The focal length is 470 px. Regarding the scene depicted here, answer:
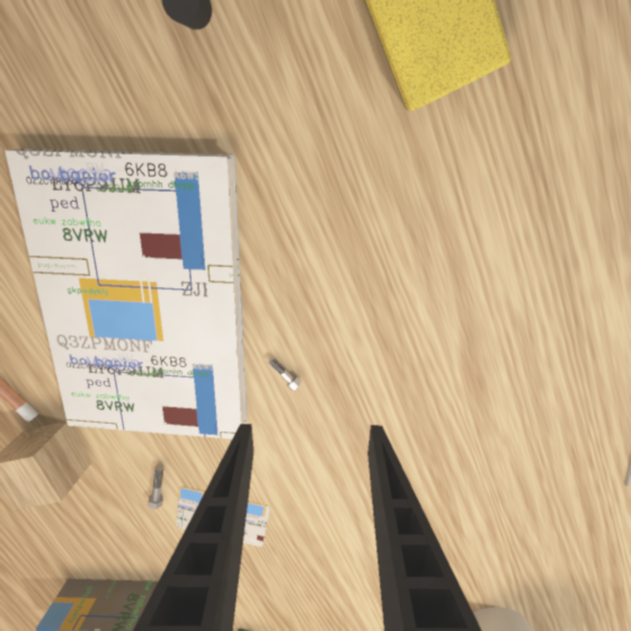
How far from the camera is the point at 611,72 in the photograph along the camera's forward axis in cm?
27.3

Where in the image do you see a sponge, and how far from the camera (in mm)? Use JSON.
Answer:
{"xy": [438, 44], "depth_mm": 246}

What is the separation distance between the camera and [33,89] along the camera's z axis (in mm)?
309

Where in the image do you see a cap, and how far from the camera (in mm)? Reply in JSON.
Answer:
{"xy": [189, 12], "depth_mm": 261}

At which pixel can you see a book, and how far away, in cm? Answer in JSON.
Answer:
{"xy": [138, 285], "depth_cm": 33.7}

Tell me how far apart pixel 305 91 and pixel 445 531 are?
14.98 inches

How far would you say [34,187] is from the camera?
316 millimetres

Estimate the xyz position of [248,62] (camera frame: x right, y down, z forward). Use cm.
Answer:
(-4.2, -15.7, 29.0)

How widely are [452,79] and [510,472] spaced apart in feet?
1.006

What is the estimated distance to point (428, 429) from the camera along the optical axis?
38.2cm

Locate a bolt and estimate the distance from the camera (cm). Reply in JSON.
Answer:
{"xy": [285, 375], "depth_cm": 36.5}

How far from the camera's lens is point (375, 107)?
292 mm

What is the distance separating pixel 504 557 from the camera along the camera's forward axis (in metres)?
0.428

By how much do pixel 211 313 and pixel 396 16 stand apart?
0.217 metres

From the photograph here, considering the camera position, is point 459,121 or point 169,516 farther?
point 169,516

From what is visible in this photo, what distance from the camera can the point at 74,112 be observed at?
12.27 inches

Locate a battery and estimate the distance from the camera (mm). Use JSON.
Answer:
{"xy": [17, 401], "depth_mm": 403}

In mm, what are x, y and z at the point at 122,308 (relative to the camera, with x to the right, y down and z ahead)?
(-143, -5, 345)

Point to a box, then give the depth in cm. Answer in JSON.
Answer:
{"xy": [97, 605], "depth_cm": 46.9}

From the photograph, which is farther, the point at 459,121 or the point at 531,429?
the point at 531,429

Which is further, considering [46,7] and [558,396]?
[558,396]

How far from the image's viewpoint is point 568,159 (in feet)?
0.961

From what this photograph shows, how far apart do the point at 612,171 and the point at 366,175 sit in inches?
6.04
